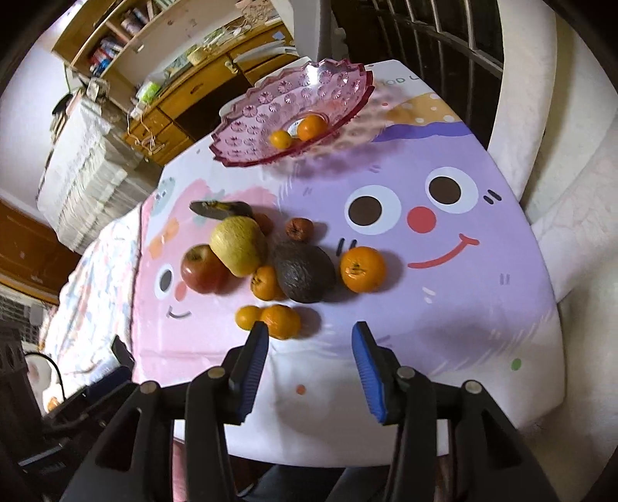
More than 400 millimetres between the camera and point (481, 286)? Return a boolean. false
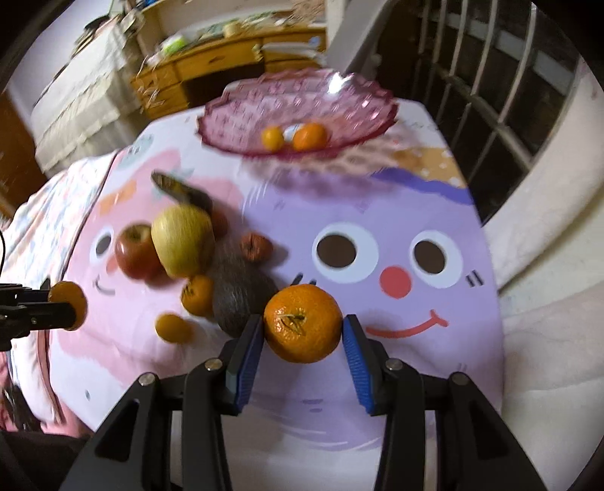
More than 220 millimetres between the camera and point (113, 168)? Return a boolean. true
